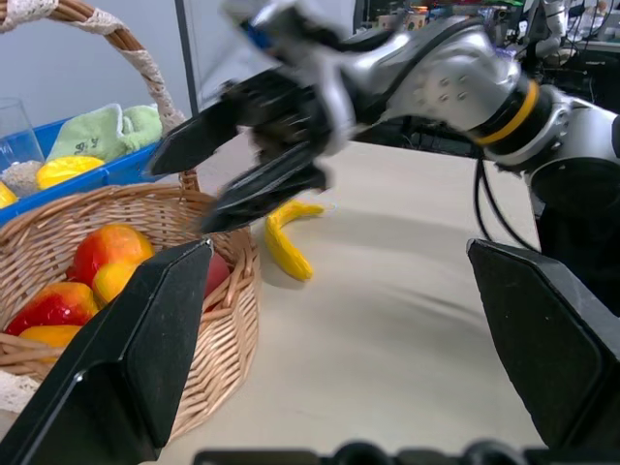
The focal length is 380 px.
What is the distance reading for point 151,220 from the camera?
354 mm

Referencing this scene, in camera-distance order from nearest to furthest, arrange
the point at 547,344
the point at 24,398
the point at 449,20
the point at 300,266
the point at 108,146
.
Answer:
1. the point at 547,344
2. the point at 24,398
3. the point at 449,20
4. the point at 300,266
5. the point at 108,146

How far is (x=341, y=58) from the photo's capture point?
0.761 feet

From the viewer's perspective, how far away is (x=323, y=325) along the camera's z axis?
0.346m

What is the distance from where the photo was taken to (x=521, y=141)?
26.7cm

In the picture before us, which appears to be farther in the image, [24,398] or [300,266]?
[300,266]

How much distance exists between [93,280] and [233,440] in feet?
0.559

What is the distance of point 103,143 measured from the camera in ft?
1.804

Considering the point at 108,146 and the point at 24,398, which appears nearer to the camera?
the point at 24,398

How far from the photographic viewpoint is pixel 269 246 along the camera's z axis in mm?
426

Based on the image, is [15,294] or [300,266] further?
[300,266]

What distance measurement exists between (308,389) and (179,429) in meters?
0.095

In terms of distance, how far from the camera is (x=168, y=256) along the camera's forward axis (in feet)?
0.275

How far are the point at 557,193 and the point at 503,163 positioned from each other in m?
0.045

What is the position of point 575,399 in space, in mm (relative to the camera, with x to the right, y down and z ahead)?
(45, 28, 64)

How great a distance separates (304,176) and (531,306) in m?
0.157

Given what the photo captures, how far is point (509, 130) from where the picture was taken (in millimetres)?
263

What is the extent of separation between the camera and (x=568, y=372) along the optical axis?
66mm

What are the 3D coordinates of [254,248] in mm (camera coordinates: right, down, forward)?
(-39, 11, 275)

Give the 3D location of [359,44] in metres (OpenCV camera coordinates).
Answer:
(0.033, -0.123, 0.246)

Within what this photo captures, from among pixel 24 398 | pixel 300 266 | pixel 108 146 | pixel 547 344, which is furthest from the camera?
pixel 108 146

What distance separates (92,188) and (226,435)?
36.2 centimetres

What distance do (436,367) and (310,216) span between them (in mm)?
256
